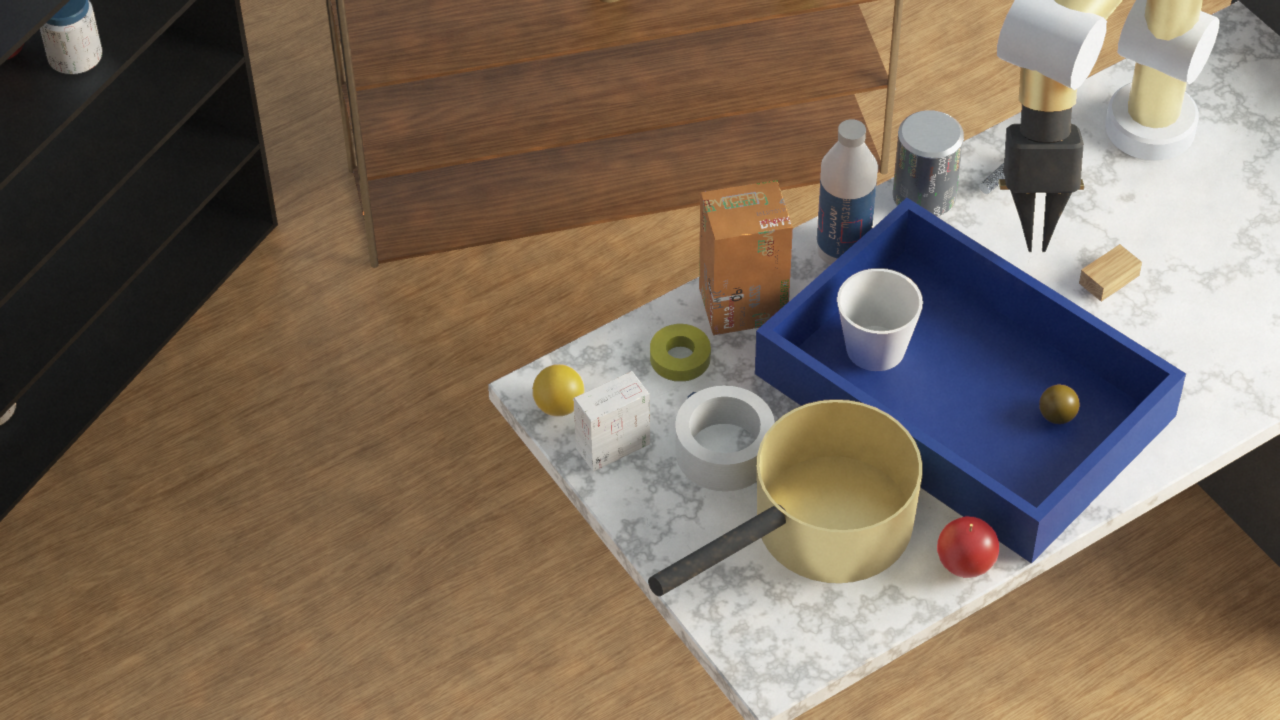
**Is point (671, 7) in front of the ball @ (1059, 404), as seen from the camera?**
No.

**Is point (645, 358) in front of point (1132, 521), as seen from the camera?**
Yes.

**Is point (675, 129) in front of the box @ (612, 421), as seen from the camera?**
No.

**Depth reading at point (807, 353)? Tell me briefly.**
The camera sees point (807, 353) at a depth of 3.00 m.

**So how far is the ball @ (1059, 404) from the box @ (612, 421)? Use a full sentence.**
The ball @ (1059, 404) and the box @ (612, 421) sit about 0.48 m from each other.

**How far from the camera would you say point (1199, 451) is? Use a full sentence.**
As far as I can tell, point (1199, 451) is 2.91 m from the camera.

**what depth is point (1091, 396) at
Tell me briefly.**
Point (1091, 396) is at a depth of 2.95 m.

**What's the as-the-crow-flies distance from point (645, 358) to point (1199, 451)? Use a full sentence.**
The vector from point (645, 358) to point (1199, 451) has a length of 0.61 m.

